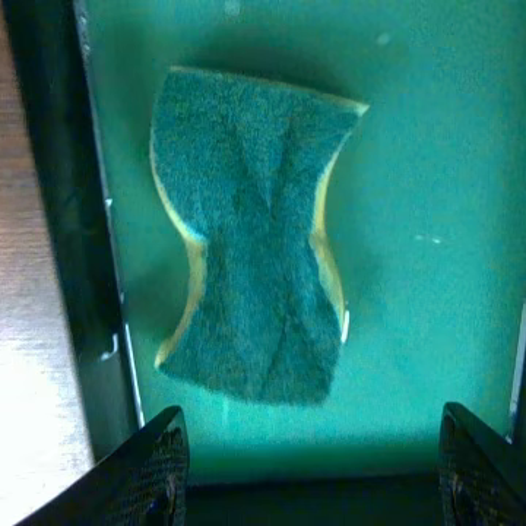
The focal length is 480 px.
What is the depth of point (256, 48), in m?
0.172
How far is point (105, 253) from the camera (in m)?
0.183
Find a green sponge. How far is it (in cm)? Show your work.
Pixel: (249, 133)
Endpoints: (233, 395), (262, 80)
Size in the image = √((262 - 233)² + (395 - 80)²) = 316 px
Actual size ≈ 11.0 cm
Depth = focal length · actual size / size in the image = 480 · 11.0 / 316 = 16.7 cm
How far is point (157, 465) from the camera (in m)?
0.077
